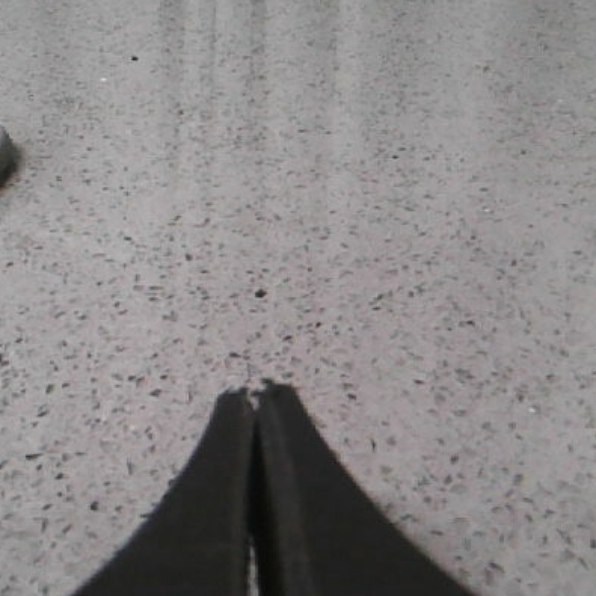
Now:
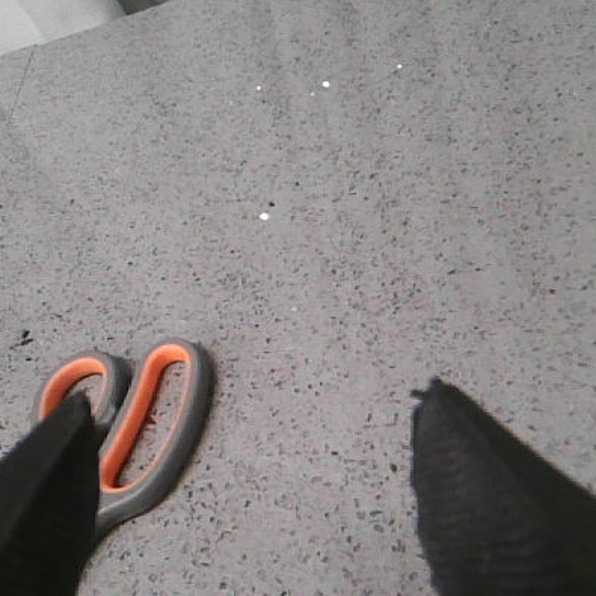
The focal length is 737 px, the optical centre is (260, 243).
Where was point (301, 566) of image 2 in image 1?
[50, 320]
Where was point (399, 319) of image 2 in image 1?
[236, 153]
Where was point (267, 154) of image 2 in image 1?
[145, 27]
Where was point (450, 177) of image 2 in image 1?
[322, 69]
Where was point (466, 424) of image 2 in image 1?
on the gripper
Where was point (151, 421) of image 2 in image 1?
out of view
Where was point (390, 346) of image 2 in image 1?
[219, 170]
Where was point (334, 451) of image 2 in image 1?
[127, 237]
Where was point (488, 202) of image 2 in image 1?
[352, 91]
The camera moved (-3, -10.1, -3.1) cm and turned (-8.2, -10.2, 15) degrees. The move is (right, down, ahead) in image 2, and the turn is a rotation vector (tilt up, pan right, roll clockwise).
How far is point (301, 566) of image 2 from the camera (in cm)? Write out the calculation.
In image 1: (50, 320)
Lens distortion: small
Without the rotation = (50, 320) rotated by (8.2, 10.2, -15) degrees = (199, 247)
Disparity in y = 247 - 566 = -319 px
Pixels from centre = 247 - 243 = 4 px
Depth = (focal length · move down - pixels from centre · move ahead) / disparity = (737 · (-10.1) - 4 · (-3.1)) / (-319) = (-7443.7 - (-12.4)) / (-319) = -7431.3 / (-319) = 23.3 cm
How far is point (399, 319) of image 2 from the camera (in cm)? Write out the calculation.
In image 1: (236, 153)
Lens distortion: small
Without the rotation = (236, 153) rotated by (8.2, 10.2, -15) degrees = (330, 35)
Disparity in y = 35 - 319 = -284 px
Pixels from centre = 35 - 243 = -208 px
Depth = (focal length · move down - pixels from centre · move ahead) / disparity = (737 · (-10.1) - (-208) · (-3.1)) / (-284) = (-7443.7 - 644.8) / (-284) = -8088.5 / (-284) = 28.5 cm
